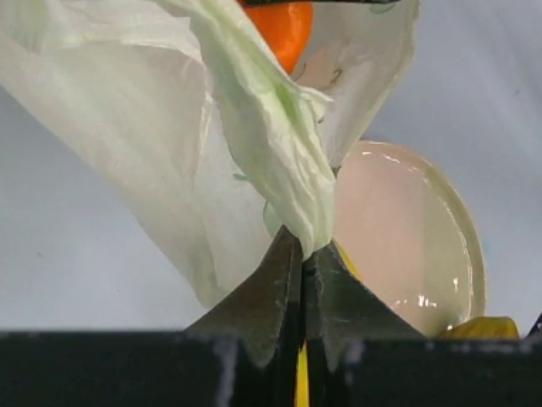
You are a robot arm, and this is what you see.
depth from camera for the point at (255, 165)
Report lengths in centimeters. 12.3 centimeters.
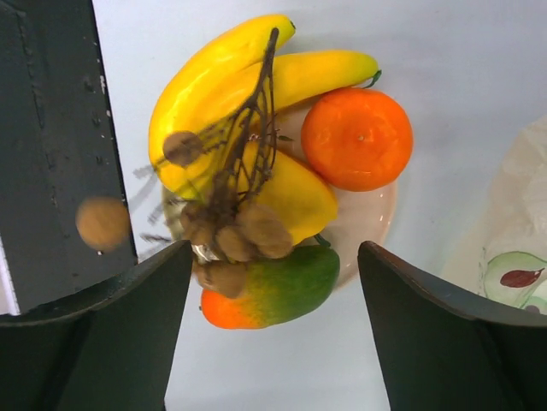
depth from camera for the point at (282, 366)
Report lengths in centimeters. 34.2 centimeters.
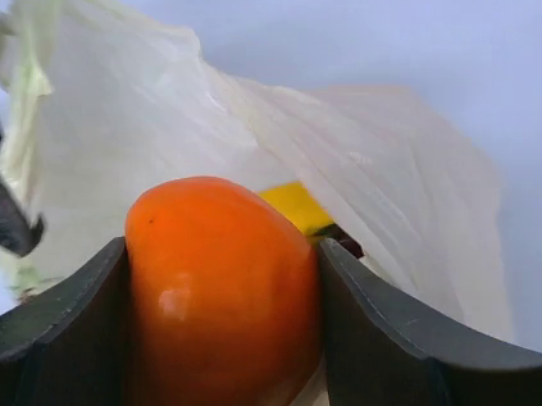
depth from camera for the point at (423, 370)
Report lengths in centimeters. 6.6 centimeters.
